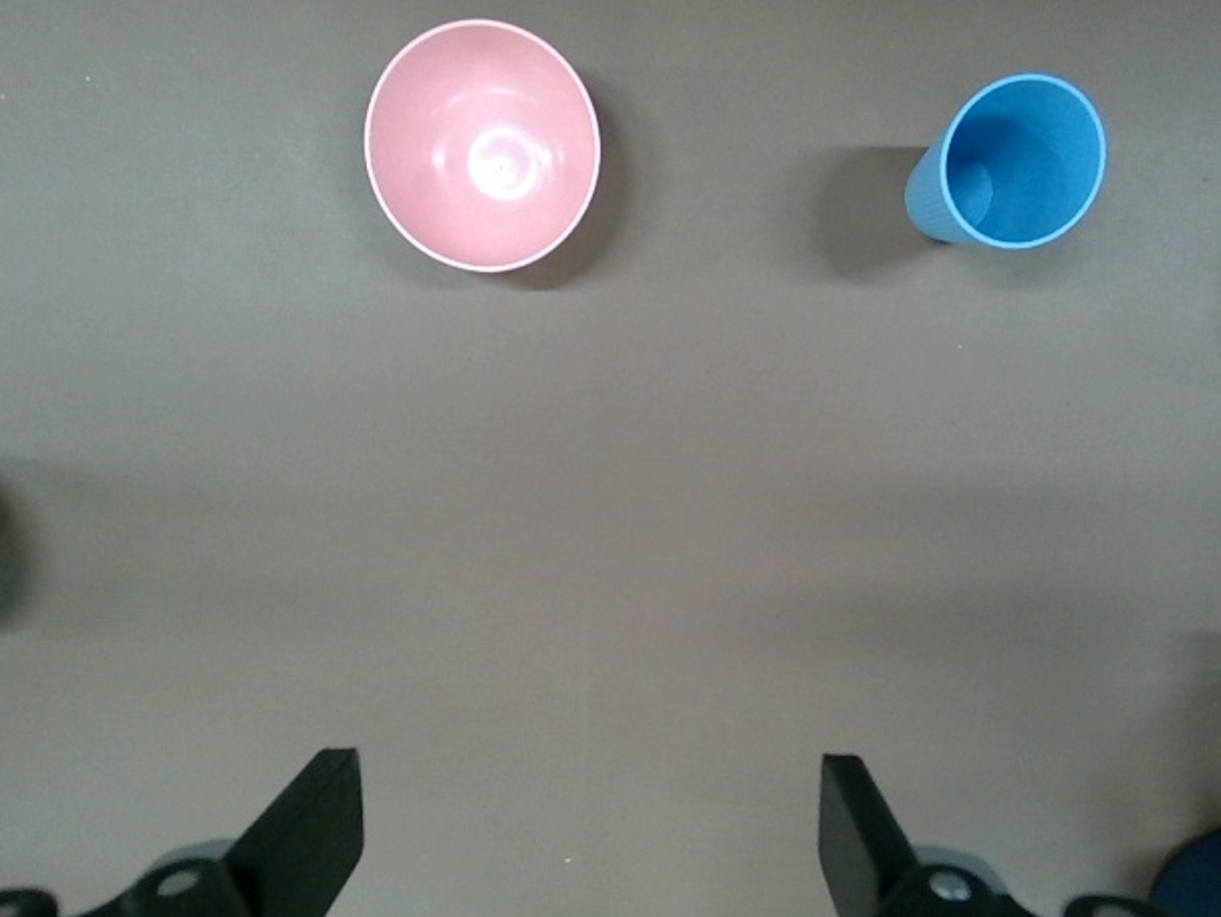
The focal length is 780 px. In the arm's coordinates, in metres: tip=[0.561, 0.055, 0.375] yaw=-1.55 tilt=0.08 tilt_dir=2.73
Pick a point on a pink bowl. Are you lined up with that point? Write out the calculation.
Pink bowl: pixel (480, 140)
Spot straight below the gripper: (646, 472)
Error right in the image ≈ -0.101 m
Error up in the image ≈ 0.215 m
Image right, in the arm's axes = (cos(yaw), sin(yaw)) = (cos(-1.55), sin(-1.55)) = (0.021, -1.000)
Image up, in the arm's axes = (-sin(yaw), cos(yaw)) = (1.000, 0.021)
Move = error right × image right + error up × image up = -0.101 × (0.021, -1.000) + 0.215 × (1.000, 0.021) = (0.213, 0.106) m
Goal = tip + move = (0.561, 0.055) + (0.213, 0.106) = (0.774, 0.161) m
Distance to move = √(0.213² + 0.106²) = 0.238 m
Lined up (within 0.02 m)? 0.238 ≥ 0.02, so no
